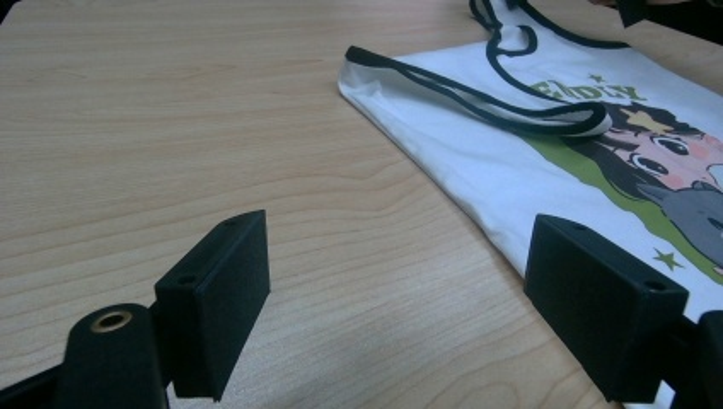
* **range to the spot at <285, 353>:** 12.5 cm
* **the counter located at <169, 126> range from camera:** 21.8 cm
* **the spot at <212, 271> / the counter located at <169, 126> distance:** 18.0 cm
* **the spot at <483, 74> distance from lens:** 31.1 cm
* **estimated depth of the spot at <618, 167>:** 23.0 cm
